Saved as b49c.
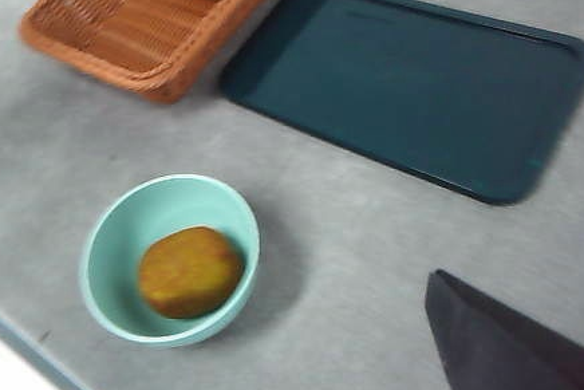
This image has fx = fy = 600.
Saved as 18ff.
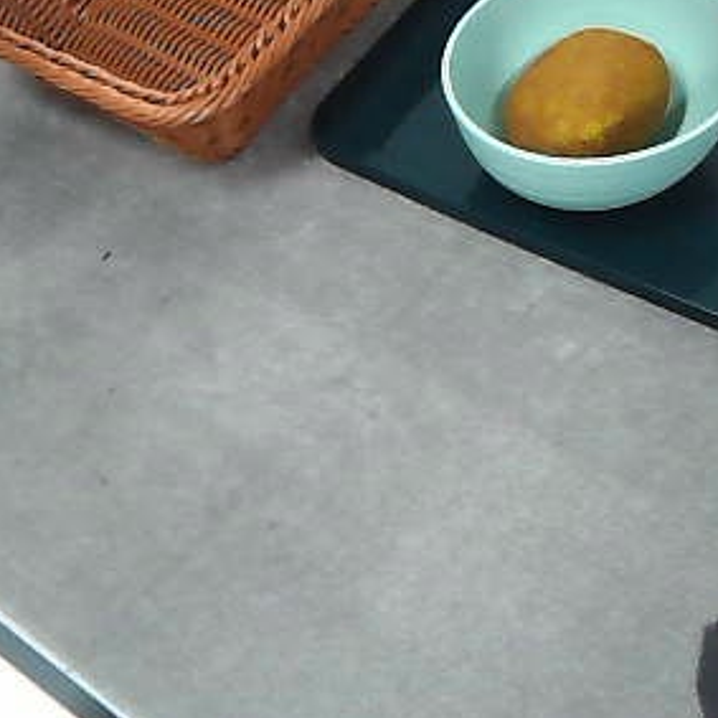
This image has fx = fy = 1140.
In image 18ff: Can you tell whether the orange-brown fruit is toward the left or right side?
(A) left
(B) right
B
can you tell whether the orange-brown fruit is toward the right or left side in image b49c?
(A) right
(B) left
B
